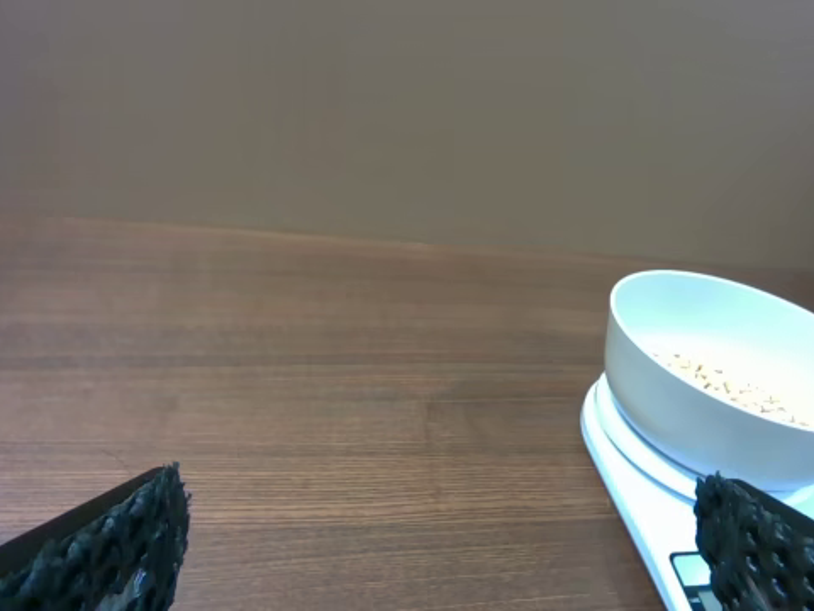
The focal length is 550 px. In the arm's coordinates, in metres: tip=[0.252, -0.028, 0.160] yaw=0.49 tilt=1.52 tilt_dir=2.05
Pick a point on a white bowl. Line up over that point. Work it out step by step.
White bowl: at (685, 313)
Going straight down, the gripper lands: below the picture
Error right in the picture ≈ 0.183 m
Error up in the picture ≈ 0.282 m
Picture right, in the arm's axes = (cos(yaw), sin(yaw)) = (cos(0.49), sin(0.49)) = (0.882, 0.471)
Picture up, in the arm's axes = (-sin(yaw), cos(yaw)) = (-0.471, 0.882)
Move = error right × picture right + error up × picture up = 0.183 × (0.882, 0.471) + 0.282 × (-0.471, 0.882) = (0.029, 0.335) m
Goal = tip + move = (0.252, -0.028) + (0.029, 0.335) = (0.281, 0.307) m
Distance to move = √(0.029² + 0.335²) = 0.336 m
Lined up to begin with (within 0.02 m)? 0.336 ≥ 0.02, so no
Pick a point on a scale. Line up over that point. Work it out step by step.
Scale: at (648, 482)
Going straight down, the gripper lands: below the picture
Error right in the picture ≈ 0.133 m
Error up in the picture ≈ 0.160 m
Picture right, in the arm's axes = (cos(yaw), sin(yaw)) = (cos(0.49), sin(0.49)) = (0.882, 0.471)
Picture up, in the arm's axes = (-sin(yaw), cos(yaw)) = (-0.471, 0.882)
Move = error right × picture right + error up × picture up = 0.133 × (0.882, 0.471) + 0.160 × (-0.471, 0.882) = (0.042, 0.204) m
Goal = tip + move = (0.252, -0.028) + (0.042, 0.204) = (0.294, 0.176) m
Distance to move = √(0.042² + 0.204²) = 0.208 m
Lined up to begin with (within 0.02 m)? 0.208 ≥ 0.02, so no
